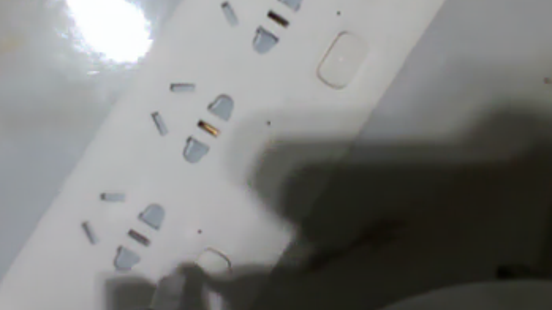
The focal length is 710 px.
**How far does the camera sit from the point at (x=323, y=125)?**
23.6cm.

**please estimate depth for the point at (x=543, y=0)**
26.9cm.

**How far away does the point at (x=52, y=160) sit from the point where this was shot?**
25.2cm.

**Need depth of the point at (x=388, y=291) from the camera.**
27.0cm.

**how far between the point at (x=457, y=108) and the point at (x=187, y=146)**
10.4cm.

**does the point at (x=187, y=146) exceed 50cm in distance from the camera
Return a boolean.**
False

